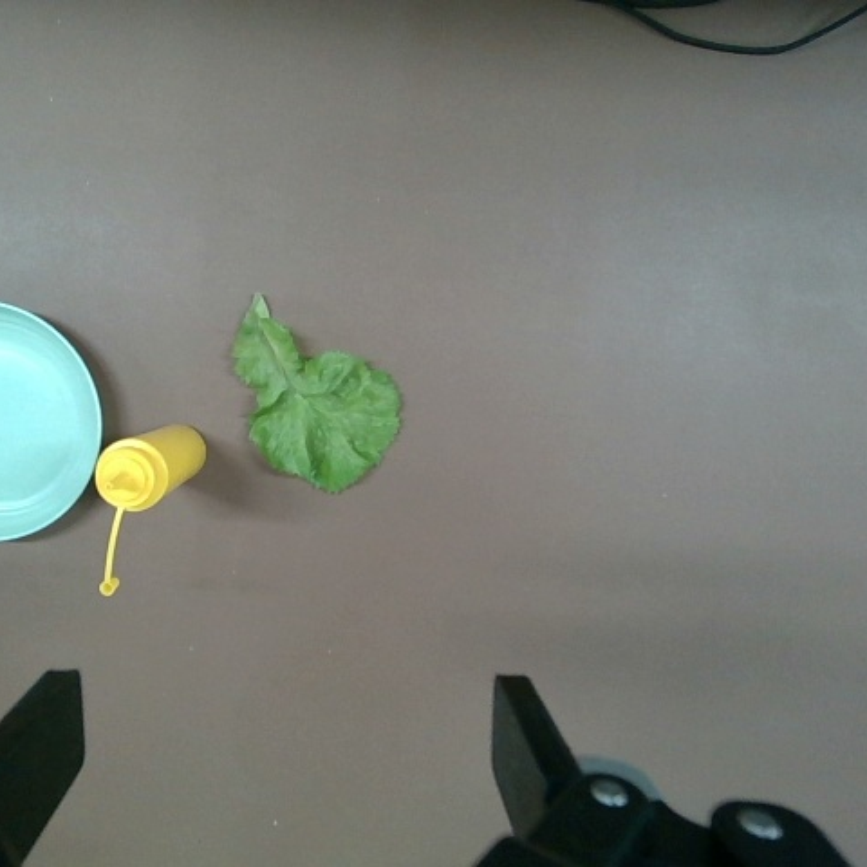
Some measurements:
tool-frame planar gripper move to the green lettuce leaf: right: 0 inches, up: 1 inch
end effector centering move for the yellow squeeze bottle: left: 4 inches, up: 0 inches
TCP approach distance the yellow squeeze bottle: 11 inches
